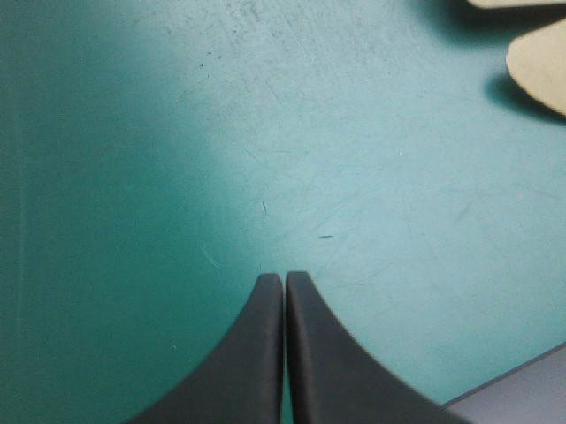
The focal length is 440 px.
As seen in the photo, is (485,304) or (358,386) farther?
(485,304)

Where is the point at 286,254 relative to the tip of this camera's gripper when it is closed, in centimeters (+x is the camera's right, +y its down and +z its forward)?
(0.4, 1.6, 20.0)

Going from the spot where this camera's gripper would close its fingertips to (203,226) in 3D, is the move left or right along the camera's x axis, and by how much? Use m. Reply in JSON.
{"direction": "left", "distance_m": 0.059}

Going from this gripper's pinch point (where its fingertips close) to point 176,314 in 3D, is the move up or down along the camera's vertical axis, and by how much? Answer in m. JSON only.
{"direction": "down", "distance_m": 0.057}

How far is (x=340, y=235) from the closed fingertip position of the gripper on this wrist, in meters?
0.205

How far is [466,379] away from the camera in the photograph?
285mm

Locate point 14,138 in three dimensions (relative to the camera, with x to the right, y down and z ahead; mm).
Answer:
(-224, -44, 373)

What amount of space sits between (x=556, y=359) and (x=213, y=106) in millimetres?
305

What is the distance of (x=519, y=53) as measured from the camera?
1.084ft

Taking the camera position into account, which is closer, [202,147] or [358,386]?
[358,386]

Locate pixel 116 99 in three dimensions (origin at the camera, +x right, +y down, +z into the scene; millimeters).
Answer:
(-140, -78, 377)

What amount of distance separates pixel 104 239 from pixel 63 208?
0.151 ft

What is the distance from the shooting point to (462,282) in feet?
0.993

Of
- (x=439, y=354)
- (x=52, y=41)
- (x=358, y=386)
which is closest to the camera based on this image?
(x=358, y=386)

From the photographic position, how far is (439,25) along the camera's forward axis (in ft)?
1.206

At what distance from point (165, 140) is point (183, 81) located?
56 mm

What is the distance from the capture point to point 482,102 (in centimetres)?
34.2

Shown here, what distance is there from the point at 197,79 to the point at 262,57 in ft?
0.192

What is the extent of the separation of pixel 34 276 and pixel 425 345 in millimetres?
288

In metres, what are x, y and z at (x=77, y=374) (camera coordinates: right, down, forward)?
(-0.141, 0.129, 0.309)

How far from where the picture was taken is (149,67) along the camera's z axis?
1.261ft

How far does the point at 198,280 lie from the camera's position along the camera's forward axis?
0.320 meters

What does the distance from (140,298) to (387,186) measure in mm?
200

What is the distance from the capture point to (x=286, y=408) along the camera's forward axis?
0.909ft

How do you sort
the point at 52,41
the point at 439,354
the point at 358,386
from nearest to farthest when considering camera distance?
the point at 358,386, the point at 439,354, the point at 52,41

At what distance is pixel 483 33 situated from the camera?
0.361 m

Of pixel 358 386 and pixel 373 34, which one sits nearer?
pixel 358 386
